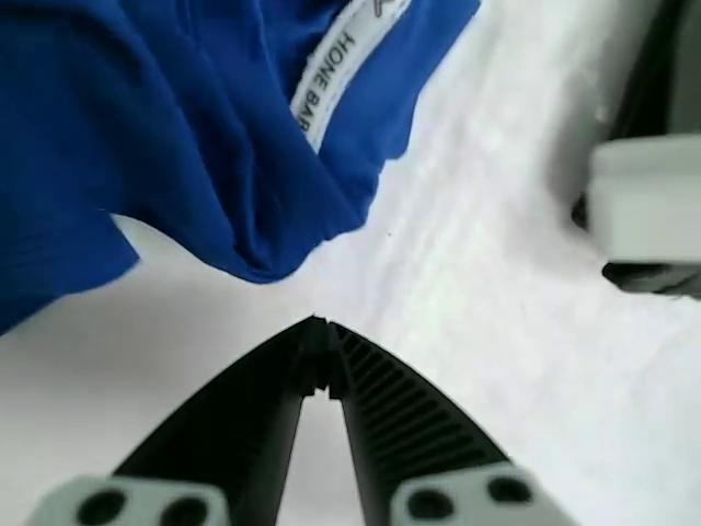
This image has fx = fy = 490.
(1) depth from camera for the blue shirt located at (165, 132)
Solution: 10 cm
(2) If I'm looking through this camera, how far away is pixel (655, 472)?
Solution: 20 cm
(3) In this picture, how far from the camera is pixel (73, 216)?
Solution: 12 cm
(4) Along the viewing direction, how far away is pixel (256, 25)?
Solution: 10 cm
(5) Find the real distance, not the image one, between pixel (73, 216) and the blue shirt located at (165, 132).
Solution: 4 cm
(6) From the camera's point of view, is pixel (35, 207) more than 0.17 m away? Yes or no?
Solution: no
